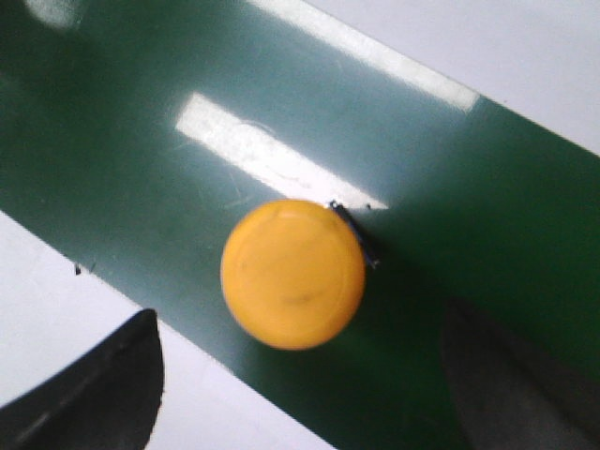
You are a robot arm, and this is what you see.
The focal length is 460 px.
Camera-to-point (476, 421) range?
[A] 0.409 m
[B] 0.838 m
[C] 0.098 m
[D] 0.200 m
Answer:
C
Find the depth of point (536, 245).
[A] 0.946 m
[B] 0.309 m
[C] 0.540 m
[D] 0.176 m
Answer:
D
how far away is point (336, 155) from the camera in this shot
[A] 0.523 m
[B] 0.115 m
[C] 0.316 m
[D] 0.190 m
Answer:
D
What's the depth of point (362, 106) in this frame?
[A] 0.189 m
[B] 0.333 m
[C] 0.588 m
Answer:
A
